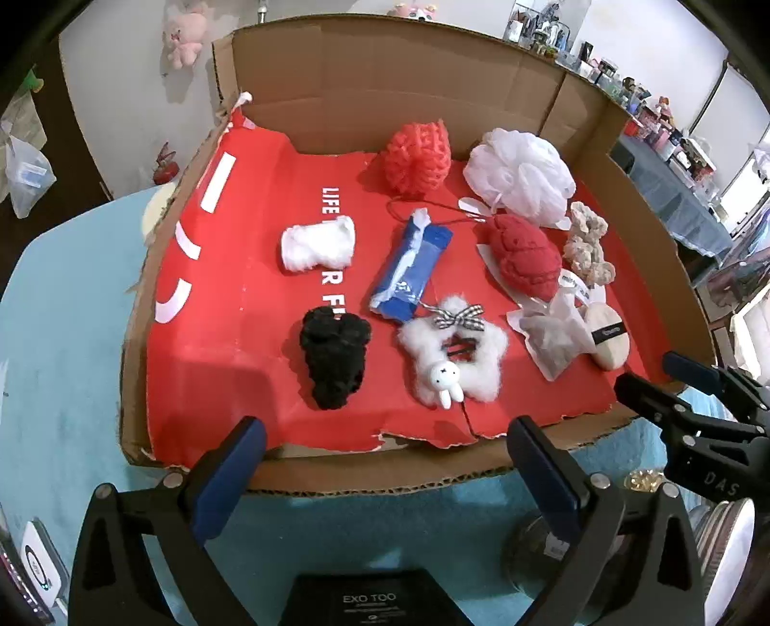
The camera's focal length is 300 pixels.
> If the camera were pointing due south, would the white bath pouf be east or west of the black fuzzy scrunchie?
west
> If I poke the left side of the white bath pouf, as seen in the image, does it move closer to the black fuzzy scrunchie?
no
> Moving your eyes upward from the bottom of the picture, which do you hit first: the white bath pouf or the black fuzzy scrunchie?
the black fuzzy scrunchie
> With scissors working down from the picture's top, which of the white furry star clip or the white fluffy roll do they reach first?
the white fluffy roll
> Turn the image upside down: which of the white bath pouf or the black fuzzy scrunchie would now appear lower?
the white bath pouf
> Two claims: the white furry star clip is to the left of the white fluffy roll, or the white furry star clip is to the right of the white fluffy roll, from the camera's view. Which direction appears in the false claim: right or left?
left
